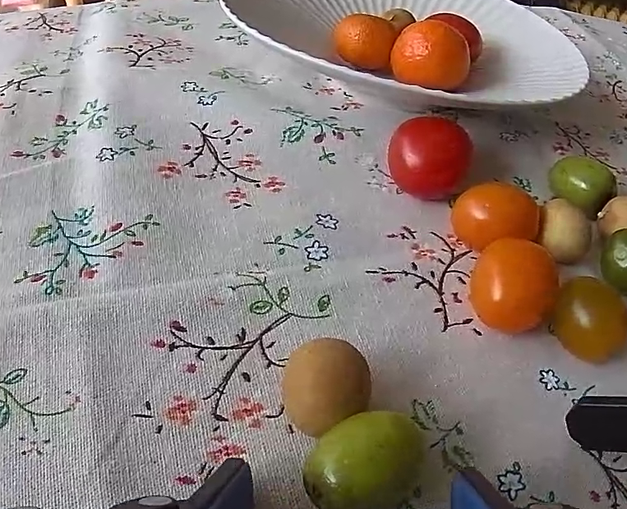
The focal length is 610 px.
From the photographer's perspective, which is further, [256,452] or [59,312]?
[59,312]

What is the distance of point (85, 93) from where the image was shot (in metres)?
0.290

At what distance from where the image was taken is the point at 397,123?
0.306 m

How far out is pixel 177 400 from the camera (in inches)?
6.86

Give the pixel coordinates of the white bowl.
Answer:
(533, 57)

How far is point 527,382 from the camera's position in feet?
0.635

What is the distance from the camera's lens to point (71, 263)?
0.210 metres

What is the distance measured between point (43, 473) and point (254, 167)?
15.7cm

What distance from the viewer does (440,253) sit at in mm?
237

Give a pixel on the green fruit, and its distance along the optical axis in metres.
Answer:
(364,464), 0.142 metres

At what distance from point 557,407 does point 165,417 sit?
126mm

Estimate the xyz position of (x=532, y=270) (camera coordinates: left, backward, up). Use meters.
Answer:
(-0.074, -0.199, -0.004)

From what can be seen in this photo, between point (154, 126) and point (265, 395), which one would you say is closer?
point (265, 395)

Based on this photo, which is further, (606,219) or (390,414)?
(606,219)

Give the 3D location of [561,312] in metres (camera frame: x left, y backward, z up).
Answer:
(-0.086, -0.201, -0.019)

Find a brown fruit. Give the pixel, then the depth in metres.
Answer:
[326, 387], 0.161 metres

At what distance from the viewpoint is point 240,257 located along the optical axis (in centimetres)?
22.2

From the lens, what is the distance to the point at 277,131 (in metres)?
0.277

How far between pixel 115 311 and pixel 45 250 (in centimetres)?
4.3

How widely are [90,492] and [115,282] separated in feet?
0.255
